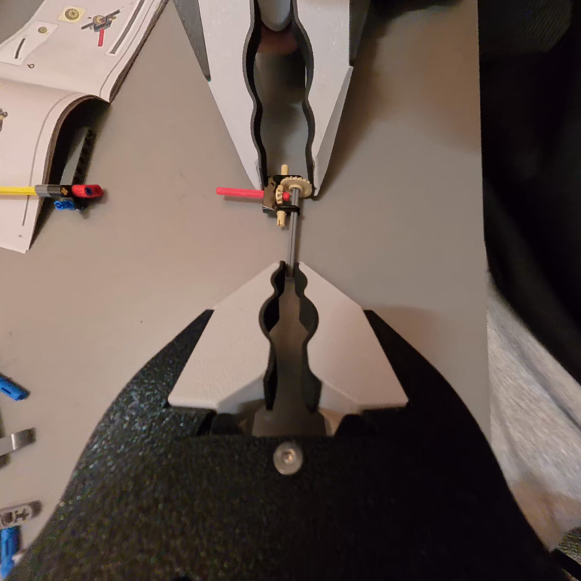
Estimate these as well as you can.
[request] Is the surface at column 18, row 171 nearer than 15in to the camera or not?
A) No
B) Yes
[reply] B
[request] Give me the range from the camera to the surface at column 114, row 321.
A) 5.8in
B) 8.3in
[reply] A
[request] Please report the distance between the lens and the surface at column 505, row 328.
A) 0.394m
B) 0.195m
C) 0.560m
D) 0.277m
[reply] B
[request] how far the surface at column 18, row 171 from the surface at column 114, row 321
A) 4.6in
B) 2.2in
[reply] A
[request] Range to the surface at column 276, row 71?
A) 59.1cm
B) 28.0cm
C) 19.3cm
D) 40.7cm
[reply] C
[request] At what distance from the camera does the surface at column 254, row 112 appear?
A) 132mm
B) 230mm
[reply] A
